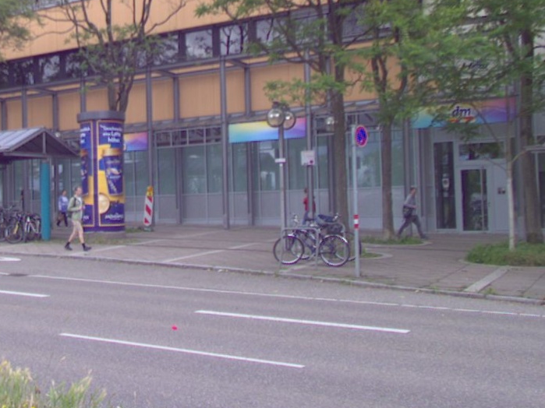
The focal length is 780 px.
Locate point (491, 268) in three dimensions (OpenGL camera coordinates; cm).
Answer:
(458, -133, -1827)

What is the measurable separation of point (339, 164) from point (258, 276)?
9323mm

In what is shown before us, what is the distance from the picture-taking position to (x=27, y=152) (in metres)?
26.6

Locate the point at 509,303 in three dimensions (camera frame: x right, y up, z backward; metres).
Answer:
(3.67, -1.54, -13.62)

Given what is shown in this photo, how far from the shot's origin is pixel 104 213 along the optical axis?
24514mm

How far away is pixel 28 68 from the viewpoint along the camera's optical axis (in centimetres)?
4140

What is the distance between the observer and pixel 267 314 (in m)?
11.7

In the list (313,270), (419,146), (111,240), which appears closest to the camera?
(313,270)

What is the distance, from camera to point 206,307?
12119mm

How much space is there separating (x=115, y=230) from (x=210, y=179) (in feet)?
29.4

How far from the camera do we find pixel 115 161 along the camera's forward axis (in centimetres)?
2470

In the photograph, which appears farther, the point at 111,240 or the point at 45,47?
the point at 45,47

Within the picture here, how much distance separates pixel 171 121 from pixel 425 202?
11.0 metres

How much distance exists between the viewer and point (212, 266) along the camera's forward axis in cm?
1831

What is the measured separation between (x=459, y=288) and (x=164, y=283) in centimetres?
552

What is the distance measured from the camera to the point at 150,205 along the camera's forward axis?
29367mm

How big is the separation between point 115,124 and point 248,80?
8619mm

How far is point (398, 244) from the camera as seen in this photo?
24.7 metres

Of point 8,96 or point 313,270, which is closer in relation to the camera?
point 313,270

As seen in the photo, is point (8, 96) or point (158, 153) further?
point (8, 96)

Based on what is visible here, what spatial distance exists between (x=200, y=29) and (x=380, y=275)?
1927 centimetres

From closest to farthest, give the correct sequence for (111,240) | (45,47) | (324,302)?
(324,302)
(111,240)
(45,47)

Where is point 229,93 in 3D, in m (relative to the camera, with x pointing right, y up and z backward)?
(-1.81, 4.45, -32.53)
